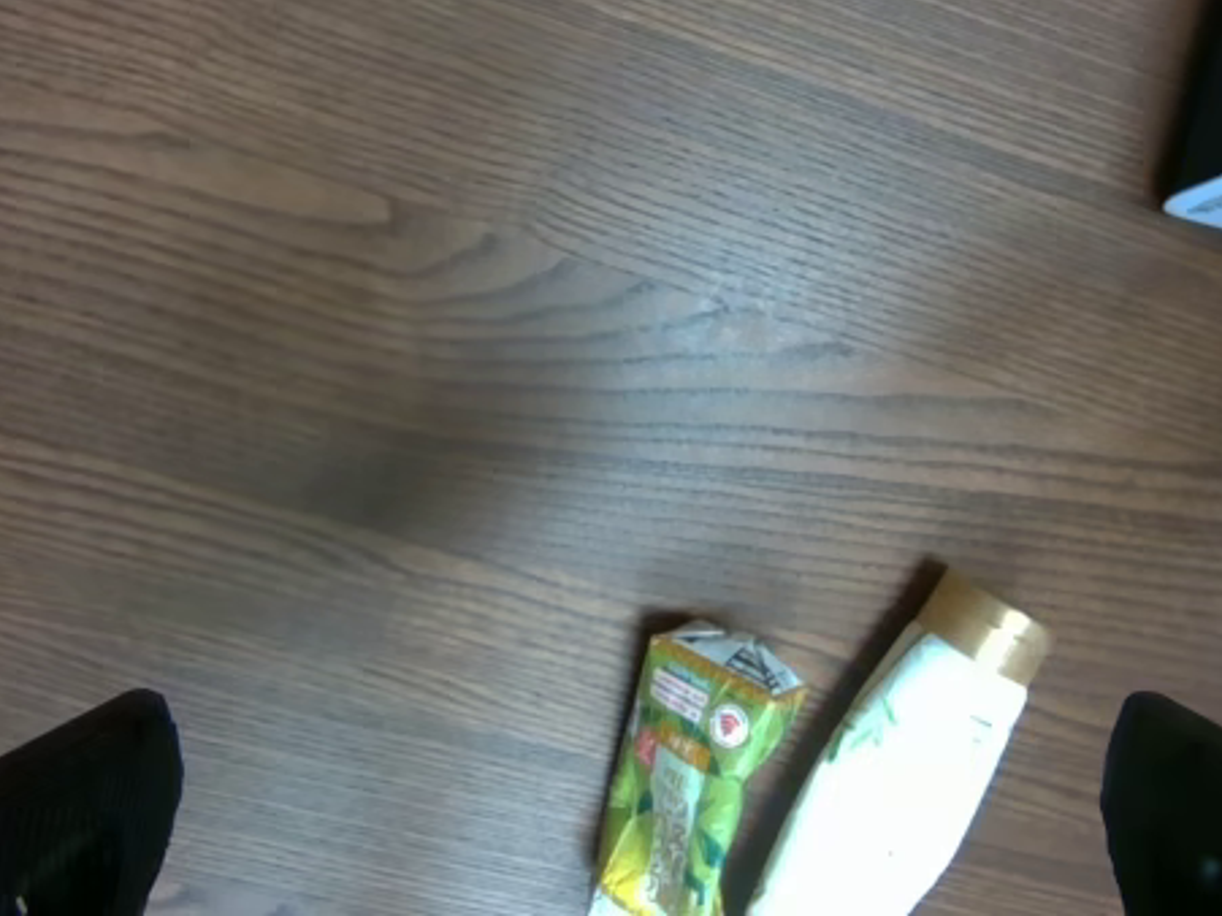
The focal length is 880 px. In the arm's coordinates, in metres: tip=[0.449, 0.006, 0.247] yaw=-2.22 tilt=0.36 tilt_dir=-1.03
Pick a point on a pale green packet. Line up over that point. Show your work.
Pale green packet: at (716, 695)
Going straight down, the gripper lands at: (535, 440)
Gap right in the image ≈ 0.062 m
Gap up in the image ≈ -0.086 m
Image right, in the arm's axes = (cos(yaw), sin(yaw)) = (cos(-2.22), sin(-2.22)) = (-0.605, -0.797)
Image up, in the arm's axes = (-sin(yaw), cos(yaw)) = (0.797, -0.605)
Move = gap right · image right + gap up · image up = 0.062 · (-0.605, -0.797) + (-0.086) · (0.797, -0.605) = (-0.106, 0.003) m
Goal = tip + move = (0.449, 0.006) + (-0.106, 0.003) = (0.343, 0.009) m
Distance to move = √((-0.106)² + 0.003²) = 0.106 m
Lined up already (within 0.02 m)? 0.106 ≥ 0.02, so no
